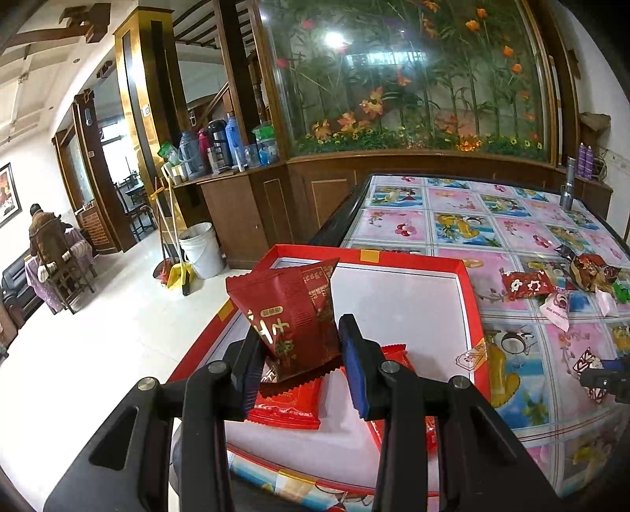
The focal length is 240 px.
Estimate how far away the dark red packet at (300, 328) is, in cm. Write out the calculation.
Actual size ≈ 5.3 cm
Edges: (280, 268), (317, 377)
Size in pixels = √((317 - 280)² + (377 - 268)²) = 115 px
Depth = focal length × actual size / size in pixels = 240 × 5.3 / 115 = 11.1 cm
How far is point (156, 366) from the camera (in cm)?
115.2
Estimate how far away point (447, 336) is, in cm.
20.1
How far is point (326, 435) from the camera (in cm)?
14.8
